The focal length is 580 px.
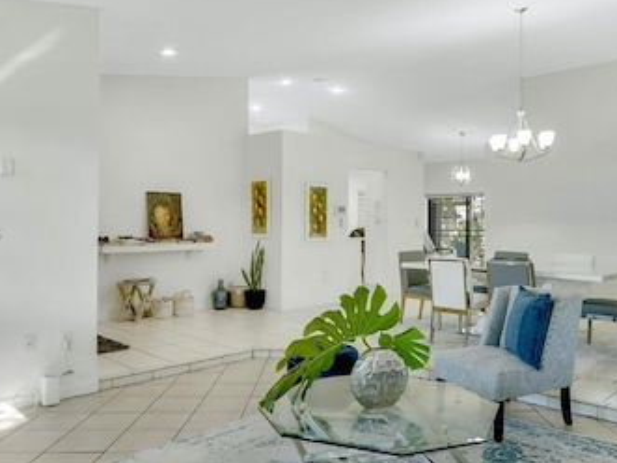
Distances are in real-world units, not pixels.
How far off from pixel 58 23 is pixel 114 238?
308 centimetres

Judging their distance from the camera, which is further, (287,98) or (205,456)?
(287,98)

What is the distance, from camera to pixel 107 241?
21.6ft

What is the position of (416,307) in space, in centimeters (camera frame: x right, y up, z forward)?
(151, -104, 789)

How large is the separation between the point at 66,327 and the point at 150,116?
11.4ft

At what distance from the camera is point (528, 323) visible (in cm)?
328

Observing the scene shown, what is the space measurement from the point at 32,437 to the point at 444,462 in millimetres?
2340

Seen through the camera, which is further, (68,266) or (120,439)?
(68,266)

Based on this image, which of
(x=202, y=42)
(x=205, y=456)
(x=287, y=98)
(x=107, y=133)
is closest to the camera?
(x=205, y=456)

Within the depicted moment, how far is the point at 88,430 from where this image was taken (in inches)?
140

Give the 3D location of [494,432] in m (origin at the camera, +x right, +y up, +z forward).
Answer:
(1.04, -1.11, 3.13)

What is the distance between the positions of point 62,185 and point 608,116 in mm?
5687

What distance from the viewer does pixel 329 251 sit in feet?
26.6

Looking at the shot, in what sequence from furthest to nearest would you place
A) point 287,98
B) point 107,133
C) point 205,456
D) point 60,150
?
point 287,98
point 107,133
point 60,150
point 205,456

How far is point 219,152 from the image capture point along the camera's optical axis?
24.7ft

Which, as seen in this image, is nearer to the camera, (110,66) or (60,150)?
(60,150)

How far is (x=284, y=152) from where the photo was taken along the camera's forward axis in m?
7.40

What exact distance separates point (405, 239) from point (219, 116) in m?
3.71

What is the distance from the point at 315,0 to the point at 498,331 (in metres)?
2.72

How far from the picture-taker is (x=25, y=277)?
160 inches

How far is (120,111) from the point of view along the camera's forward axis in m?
6.89

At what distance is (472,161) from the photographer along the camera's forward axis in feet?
37.7

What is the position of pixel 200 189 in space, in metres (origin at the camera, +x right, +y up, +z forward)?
(-1.33, 0.53, 7.44)
